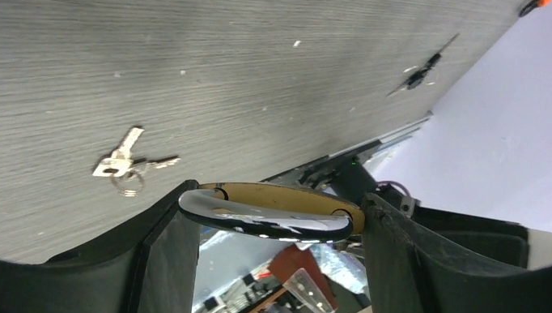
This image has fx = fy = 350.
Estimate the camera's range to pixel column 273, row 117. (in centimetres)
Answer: 29 centimetres
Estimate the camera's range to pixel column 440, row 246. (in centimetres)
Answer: 8 centimetres
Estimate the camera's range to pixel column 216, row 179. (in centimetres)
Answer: 33 centimetres
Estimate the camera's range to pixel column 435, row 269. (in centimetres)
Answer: 7 centimetres
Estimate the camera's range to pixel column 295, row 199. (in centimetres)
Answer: 12 centimetres
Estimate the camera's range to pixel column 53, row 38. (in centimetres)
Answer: 13 centimetres
